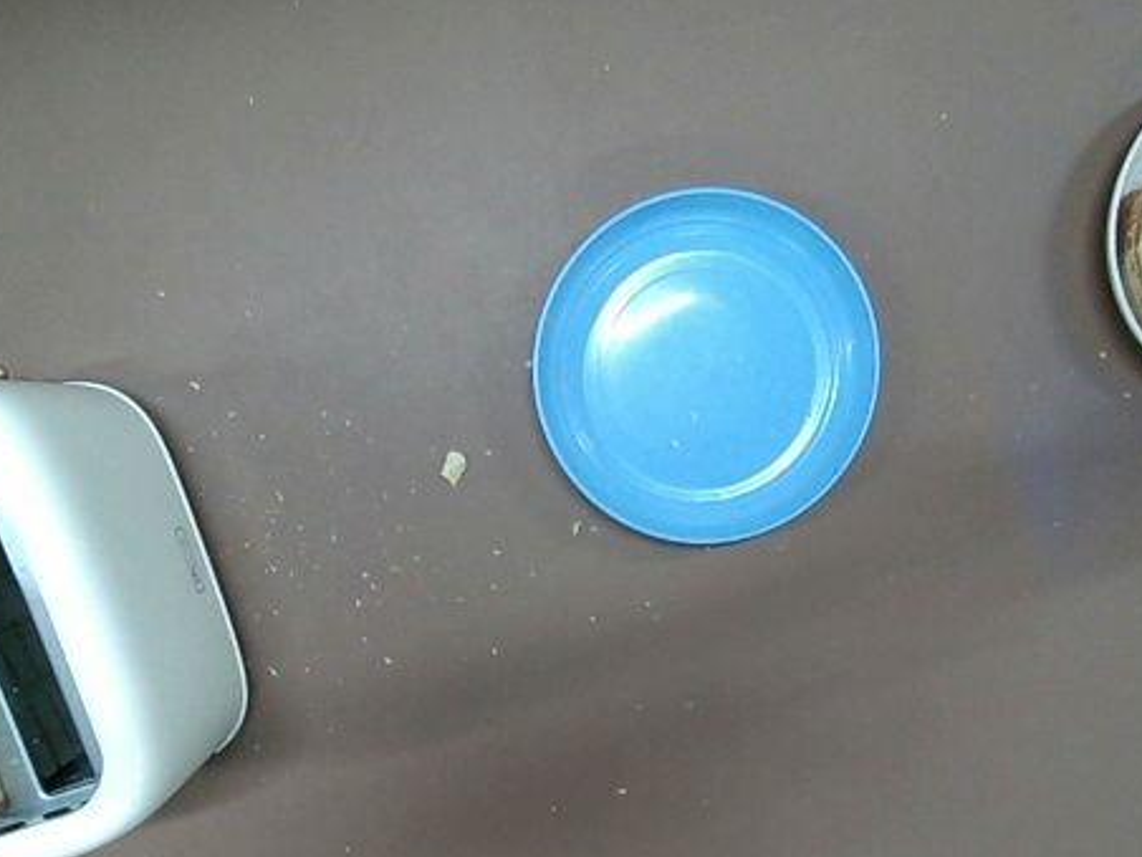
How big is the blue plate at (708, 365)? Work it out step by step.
Physical span ≈ 20.1 cm
Opposite edges: (706, 188), (706, 544)
Span in pixels = 544 - 188 = 356 px
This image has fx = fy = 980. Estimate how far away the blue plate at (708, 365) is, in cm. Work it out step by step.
Depth = focal length * physical span / span in pixels = 980 * 20.1 / 356 = 55.3 cm
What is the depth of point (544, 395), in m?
0.56
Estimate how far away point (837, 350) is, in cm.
56.5
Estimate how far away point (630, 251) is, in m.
0.55
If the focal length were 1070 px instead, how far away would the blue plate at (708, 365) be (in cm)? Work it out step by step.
Depth = focal length * physical span / span in pixels = 1070 * 20.1 / 356 = 60.4 cm
